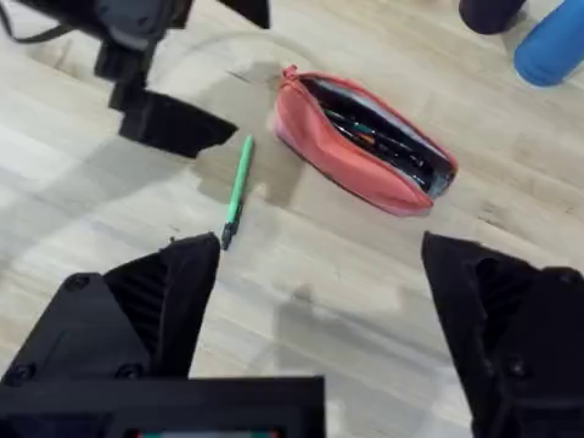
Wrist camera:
longest dimension the bag seen at [338, 125]
Answer: 214 millimeters
Give me the width of the bag seen at [338, 125], please.
Answer: 104 millimeters
